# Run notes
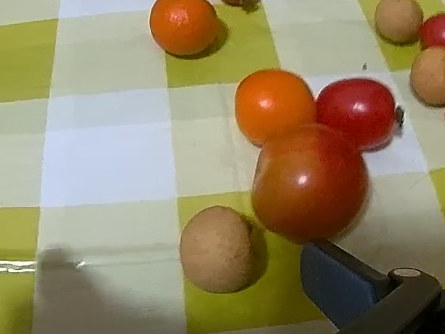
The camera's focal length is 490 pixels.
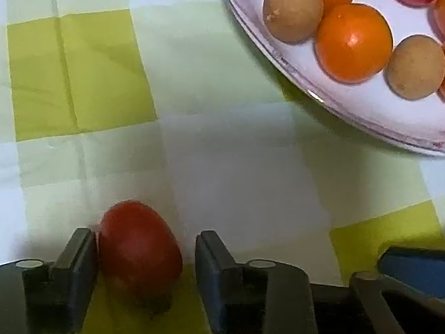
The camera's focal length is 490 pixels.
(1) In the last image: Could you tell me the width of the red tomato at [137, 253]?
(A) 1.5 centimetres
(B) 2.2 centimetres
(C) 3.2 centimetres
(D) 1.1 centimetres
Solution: C
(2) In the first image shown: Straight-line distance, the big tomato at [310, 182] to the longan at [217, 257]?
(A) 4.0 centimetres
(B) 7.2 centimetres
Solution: A
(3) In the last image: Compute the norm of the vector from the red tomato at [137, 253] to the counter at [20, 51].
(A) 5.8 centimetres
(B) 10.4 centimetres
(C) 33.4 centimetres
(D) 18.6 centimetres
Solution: B
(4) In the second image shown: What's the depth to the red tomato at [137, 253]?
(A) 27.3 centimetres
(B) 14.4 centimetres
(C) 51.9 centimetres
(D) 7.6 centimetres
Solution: B
